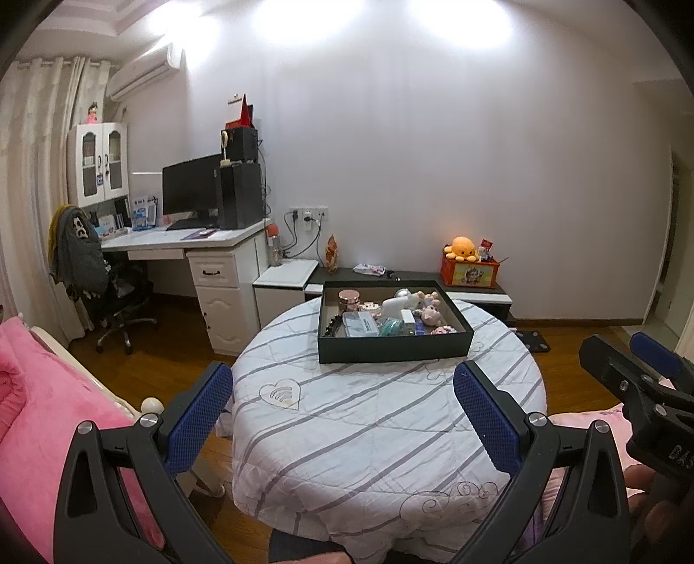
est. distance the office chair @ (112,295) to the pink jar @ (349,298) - 173 centimeters.
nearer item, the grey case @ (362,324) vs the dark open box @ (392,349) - The dark open box.
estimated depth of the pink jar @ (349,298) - 56 centimeters.
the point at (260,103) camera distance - 138 centimeters.
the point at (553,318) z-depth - 165 centimeters.
